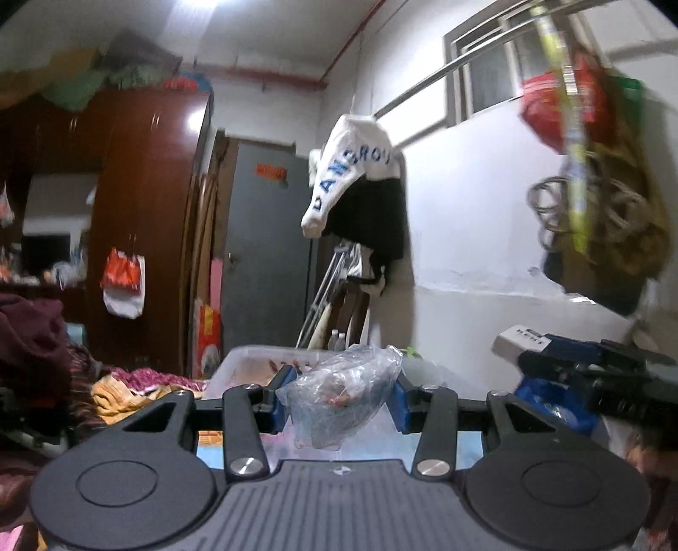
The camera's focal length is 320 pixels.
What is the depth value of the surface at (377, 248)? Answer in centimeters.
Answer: Approx. 134.6 cm.
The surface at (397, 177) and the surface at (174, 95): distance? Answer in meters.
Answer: Approx. 1.920 m.
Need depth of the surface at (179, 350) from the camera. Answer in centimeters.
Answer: Approx. 211.6 cm.
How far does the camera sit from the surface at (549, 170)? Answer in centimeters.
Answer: Approx. 71.0 cm.
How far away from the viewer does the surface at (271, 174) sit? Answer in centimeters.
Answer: Approx. 254.2 cm.
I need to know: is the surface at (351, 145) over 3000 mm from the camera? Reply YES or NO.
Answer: NO.
